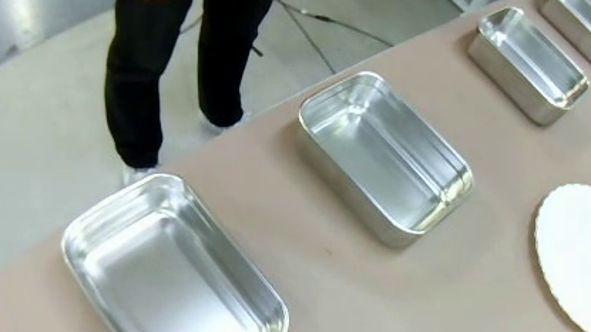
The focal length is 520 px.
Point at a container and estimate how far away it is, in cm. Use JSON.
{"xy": [395, 171], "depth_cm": 59.2}
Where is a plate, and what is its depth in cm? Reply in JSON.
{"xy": [581, 285], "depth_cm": 60.5}
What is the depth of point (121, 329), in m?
0.41
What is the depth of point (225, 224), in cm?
49.6
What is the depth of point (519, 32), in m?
0.76
